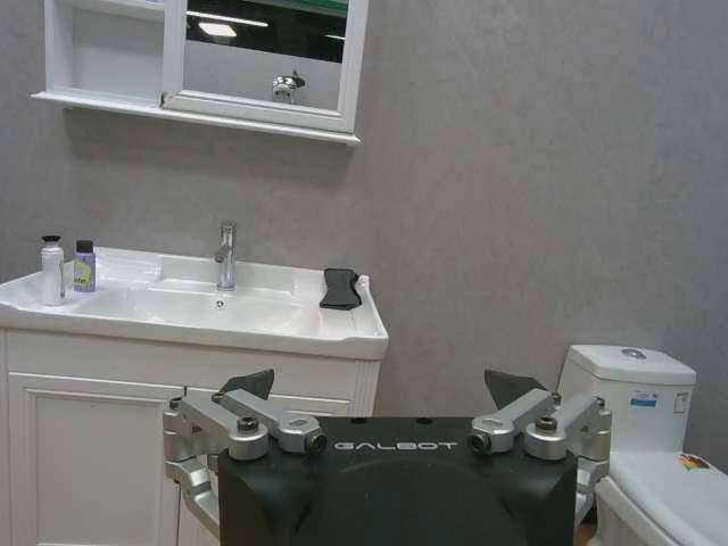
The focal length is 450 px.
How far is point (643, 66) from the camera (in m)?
1.223
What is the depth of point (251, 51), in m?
1.092
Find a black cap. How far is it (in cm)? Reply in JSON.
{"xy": [84, 245], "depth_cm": 100.6}
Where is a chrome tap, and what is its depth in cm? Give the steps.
Position in the image: (225, 253)
Edges: (224, 290), (225, 221)
Size in the image = √((225 − 224)² + (290 − 221)²) = 69 px
Real size ≈ 19.0 cm
Depth = focal length × real size / size in the image = 450 × 19.0 / 69 = 123.9 cm
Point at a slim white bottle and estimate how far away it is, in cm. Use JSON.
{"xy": [51, 255], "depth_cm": 89.1}
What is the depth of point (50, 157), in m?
1.178
